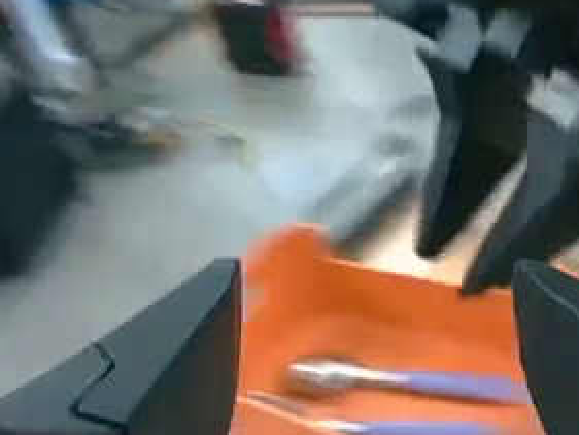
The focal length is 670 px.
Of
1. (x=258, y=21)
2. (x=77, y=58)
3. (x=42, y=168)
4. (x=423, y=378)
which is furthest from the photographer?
(x=77, y=58)

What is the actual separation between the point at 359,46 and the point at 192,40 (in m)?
1.292

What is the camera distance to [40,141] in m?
2.560

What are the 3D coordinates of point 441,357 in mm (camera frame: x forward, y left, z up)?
(427, -97, -88)

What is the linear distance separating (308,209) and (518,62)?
2.032 meters

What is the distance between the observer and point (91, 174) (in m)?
2.967

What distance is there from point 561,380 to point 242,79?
3433 mm

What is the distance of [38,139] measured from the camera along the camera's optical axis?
8.356ft

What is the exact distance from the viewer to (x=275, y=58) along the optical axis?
126.83 inches

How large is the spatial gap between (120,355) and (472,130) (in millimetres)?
205

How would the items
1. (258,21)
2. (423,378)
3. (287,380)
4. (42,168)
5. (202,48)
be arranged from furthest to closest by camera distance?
1. (202,48)
2. (258,21)
3. (42,168)
4. (287,380)
5. (423,378)

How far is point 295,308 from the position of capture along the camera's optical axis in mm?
473

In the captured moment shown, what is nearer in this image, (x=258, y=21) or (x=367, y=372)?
(x=367, y=372)

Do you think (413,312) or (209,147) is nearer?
(413,312)

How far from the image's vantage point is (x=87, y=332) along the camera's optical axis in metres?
2.028

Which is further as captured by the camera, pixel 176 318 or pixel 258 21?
pixel 258 21

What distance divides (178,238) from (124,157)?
84.7cm

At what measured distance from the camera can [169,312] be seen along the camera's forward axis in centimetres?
8.5

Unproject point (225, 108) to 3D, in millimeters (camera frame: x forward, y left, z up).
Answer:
(3171, 301, 522)

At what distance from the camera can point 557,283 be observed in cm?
9.4

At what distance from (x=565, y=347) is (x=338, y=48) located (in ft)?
11.357

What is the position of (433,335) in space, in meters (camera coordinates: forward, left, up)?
(0.435, -0.094, -0.075)

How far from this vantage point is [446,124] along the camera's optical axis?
252 mm
